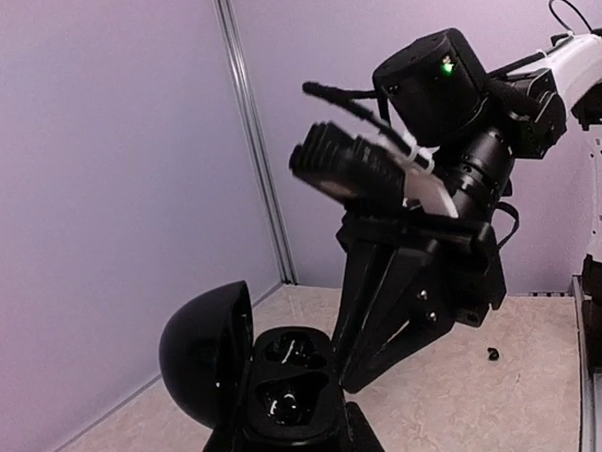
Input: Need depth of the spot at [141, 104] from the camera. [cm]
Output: Around 71.5 centimetres
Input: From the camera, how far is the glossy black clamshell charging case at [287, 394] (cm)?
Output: Around 7.9 centimetres
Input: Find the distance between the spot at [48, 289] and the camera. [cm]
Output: Around 54.9 centimetres
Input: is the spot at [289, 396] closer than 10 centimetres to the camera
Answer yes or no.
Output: Yes
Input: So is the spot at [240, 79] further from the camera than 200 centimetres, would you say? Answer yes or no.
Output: No
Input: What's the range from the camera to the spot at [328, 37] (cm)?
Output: Around 79.8 centimetres
